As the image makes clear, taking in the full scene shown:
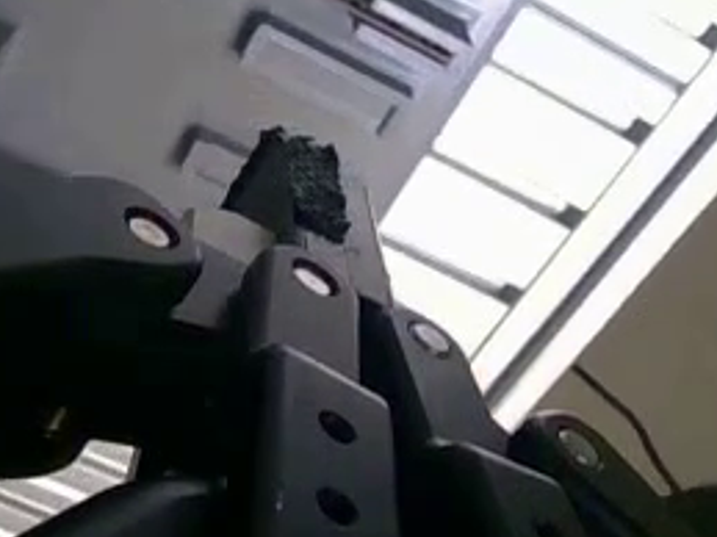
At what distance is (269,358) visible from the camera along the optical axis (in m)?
0.098

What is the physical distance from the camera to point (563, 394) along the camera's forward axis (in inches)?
59.24

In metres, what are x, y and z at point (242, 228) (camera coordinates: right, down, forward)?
(-0.014, -0.005, 0.134)

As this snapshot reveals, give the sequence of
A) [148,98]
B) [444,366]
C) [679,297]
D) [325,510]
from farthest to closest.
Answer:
[679,297], [148,98], [444,366], [325,510]

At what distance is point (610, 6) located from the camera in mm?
366

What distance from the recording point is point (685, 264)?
1.401 m

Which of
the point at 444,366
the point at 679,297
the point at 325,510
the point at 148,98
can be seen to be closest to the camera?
the point at 325,510

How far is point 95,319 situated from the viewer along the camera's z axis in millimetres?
101

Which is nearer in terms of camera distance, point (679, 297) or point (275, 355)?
point (275, 355)

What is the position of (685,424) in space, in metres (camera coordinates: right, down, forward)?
(0.445, 0.214, 1.545)

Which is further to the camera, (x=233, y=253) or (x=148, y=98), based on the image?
(x=148, y=98)

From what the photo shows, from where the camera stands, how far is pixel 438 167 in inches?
15.53

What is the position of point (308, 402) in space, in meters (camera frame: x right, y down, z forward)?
(-0.004, 0.011, 0.094)

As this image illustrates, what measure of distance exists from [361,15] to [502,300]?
0.132 m

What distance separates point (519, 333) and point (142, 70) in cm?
17.9

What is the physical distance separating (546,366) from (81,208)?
352mm

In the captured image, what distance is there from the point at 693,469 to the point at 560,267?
1.268 metres

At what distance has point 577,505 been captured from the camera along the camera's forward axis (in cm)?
11.0

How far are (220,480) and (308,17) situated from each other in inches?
10.99

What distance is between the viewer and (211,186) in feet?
1.274

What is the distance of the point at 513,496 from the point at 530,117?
0.302m

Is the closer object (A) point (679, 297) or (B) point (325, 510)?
(B) point (325, 510)

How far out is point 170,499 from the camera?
86mm
